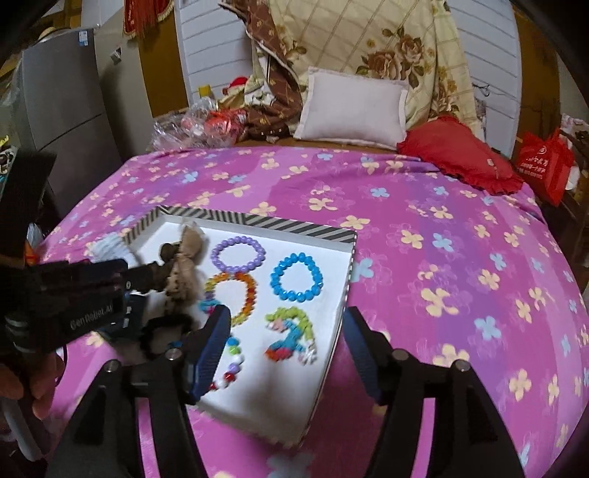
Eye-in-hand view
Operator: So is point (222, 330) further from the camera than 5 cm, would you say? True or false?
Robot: True.
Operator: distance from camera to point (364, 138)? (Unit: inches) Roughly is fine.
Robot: Estimated at 26 in.
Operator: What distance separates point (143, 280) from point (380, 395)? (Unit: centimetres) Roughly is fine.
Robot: approx 19 cm
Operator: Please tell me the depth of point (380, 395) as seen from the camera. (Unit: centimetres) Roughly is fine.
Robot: That's 6 cm.
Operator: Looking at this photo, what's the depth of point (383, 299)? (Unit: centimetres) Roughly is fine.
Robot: That's 22 cm.
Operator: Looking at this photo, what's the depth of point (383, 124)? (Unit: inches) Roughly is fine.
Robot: The depth is 25 in.
